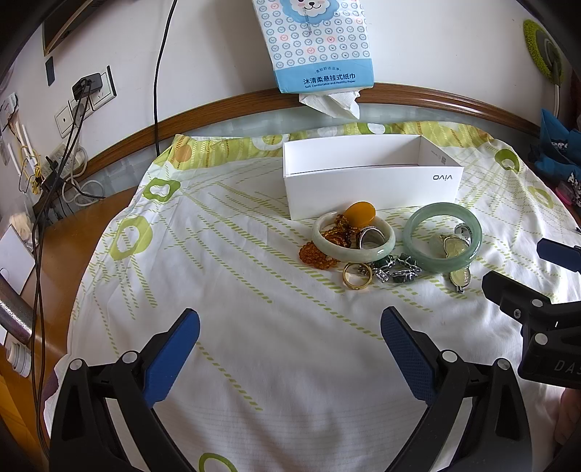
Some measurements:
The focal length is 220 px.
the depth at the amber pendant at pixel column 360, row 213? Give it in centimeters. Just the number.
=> 18.0
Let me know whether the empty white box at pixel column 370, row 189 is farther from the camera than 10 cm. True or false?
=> True
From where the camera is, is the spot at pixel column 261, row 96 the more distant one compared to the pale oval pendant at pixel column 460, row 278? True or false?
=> True
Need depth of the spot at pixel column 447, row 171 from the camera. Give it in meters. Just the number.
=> 0.170
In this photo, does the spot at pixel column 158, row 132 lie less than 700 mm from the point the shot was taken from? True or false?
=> True
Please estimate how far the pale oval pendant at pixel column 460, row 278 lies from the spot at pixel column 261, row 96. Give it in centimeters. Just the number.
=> 37.7
